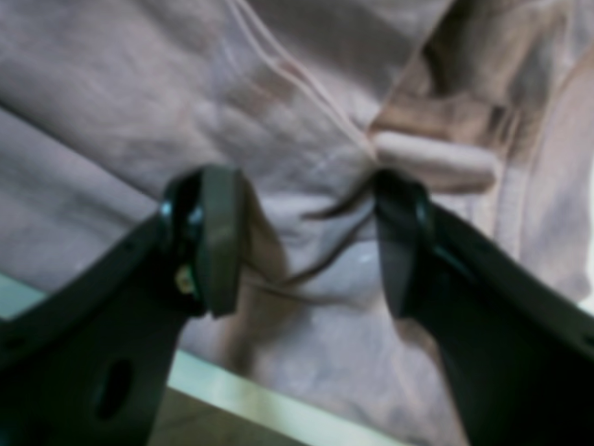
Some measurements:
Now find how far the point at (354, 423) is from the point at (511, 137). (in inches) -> 4.1 inches
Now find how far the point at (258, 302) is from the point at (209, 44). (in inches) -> 3.1 inches
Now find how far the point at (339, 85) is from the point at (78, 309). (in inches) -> 3.3 inches
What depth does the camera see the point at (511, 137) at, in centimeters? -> 10.5 centimeters
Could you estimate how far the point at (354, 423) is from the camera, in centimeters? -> 11.9 centimeters
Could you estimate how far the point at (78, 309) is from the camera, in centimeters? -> 6.2 centimeters
